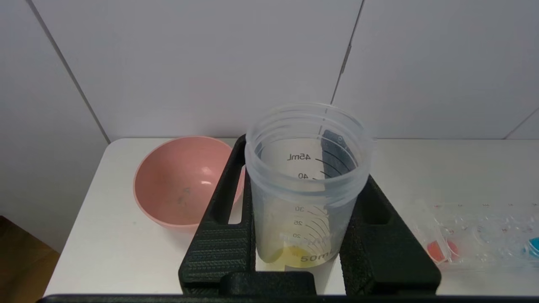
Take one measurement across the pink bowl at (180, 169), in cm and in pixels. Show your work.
Physical span ≈ 13.7 cm
Edges: (157, 222), (195, 136)
Apparent span = sqrt((195 - 157)^2 + (222 - 136)^2) = 94 px
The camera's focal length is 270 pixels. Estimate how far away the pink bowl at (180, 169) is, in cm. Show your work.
Depth = focal length * physical span / apparent span = 270 * 13.7 / 94 = 39.4 cm
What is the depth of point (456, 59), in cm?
41.6
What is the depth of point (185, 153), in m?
0.430
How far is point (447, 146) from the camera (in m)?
0.543
